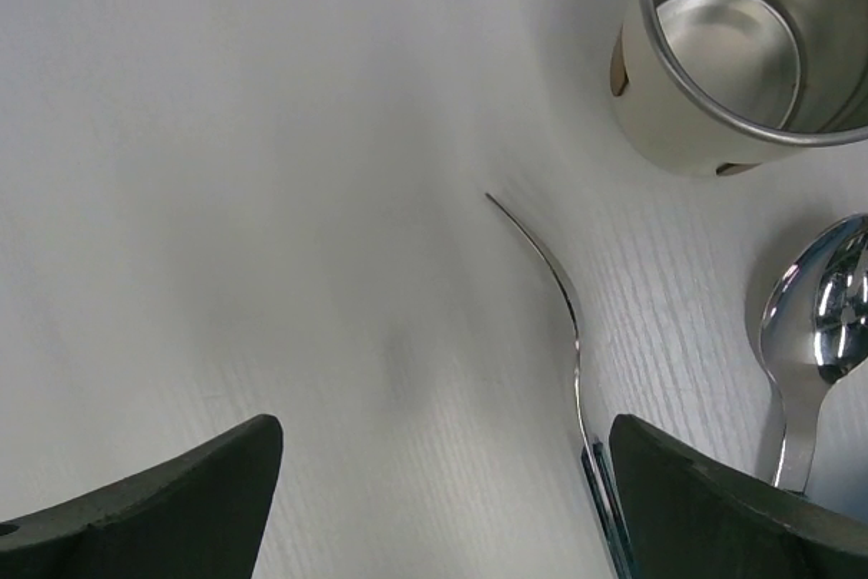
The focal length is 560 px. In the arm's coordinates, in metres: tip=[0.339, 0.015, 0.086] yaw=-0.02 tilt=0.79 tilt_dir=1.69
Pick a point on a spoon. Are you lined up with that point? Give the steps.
Spoon: at (832, 305)
Where the gripper would land if it went straight down: (471, 383)
Offset right in the image ~ 0.119 m
Offset up in the image ~ 0.031 m
Image right, in the arm's axes = (cos(yaw), sin(yaw)) = (cos(-0.02), sin(-0.02)) = (1.000, -0.020)
Image up, in the arm's axes = (-sin(yaw), cos(yaw)) = (0.020, 1.000)
Move = offset right * image right + offset up * image up = 0.119 * (1.000, -0.020) + 0.031 * (0.020, 1.000) = (0.120, 0.029) m
New position = tip + move = (0.339, 0.015) + (0.120, 0.029) = (0.459, 0.044) m
Distance to move = sqrt(0.120**2 + 0.029**2) = 0.123 m
Lined up (within 0.02 m)? 0.123 >= 0.02, so no
